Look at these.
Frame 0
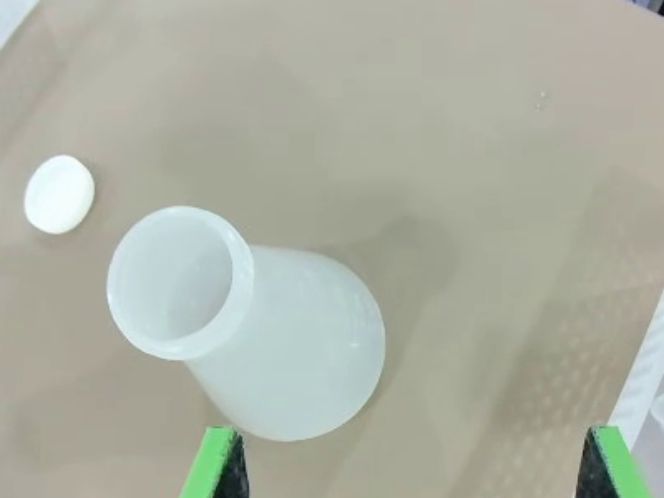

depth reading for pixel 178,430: 0.338 m
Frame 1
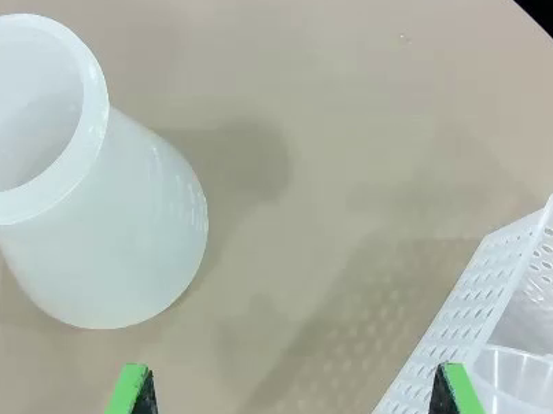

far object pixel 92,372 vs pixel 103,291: pixel 92,372
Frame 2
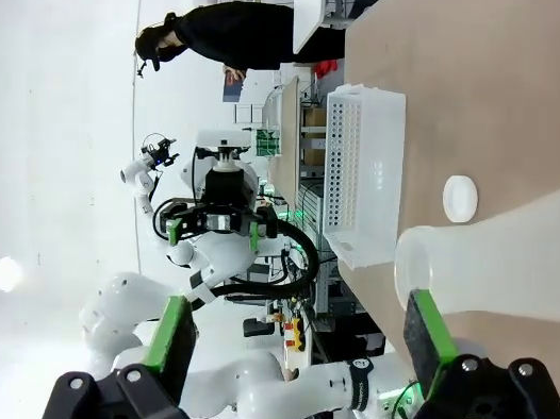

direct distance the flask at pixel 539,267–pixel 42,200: 5.001 m
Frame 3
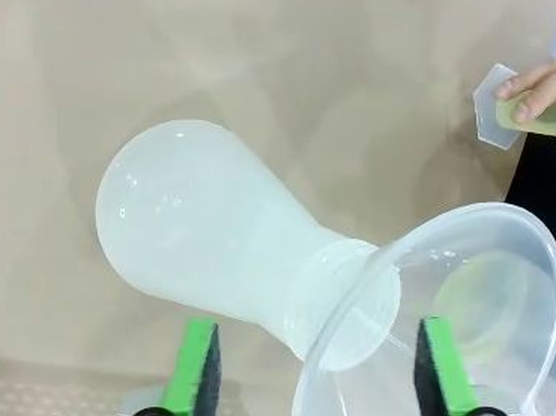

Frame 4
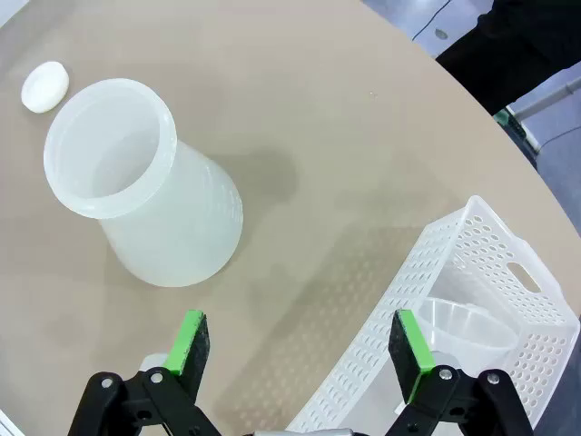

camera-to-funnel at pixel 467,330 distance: 0.290 m
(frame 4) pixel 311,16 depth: 0.301 m
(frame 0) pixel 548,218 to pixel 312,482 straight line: 0.203 m
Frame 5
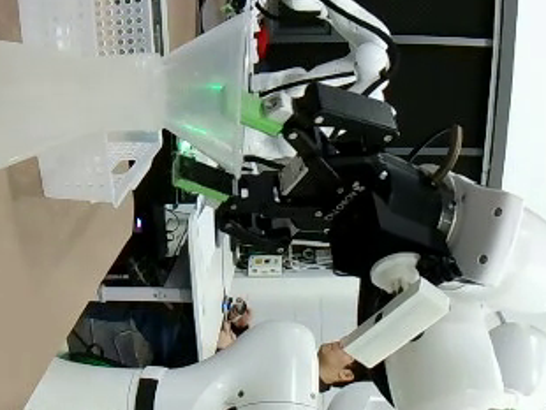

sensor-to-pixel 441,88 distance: 4.447 m
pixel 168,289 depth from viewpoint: 2.066 m
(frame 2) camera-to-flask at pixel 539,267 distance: 0.172 m
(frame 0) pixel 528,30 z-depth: 0.369 m
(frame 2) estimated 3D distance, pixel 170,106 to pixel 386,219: 3.877 m
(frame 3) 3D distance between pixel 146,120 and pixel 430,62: 0.229 m
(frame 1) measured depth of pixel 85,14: 0.273 m
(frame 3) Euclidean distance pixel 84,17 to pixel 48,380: 0.213 m
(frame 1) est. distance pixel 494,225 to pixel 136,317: 0.219 m
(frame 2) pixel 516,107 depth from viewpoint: 0.305 m
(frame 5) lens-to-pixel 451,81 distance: 4.423 m
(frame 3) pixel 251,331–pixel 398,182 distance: 0.159 m
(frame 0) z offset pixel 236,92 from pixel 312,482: 0.076 m
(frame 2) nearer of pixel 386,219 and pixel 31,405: pixel 386,219
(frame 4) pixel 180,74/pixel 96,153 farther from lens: pixel 180,74
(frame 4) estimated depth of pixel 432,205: 0.296 m
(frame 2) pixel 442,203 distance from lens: 0.456 m
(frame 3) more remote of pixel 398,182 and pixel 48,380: pixel 398,182
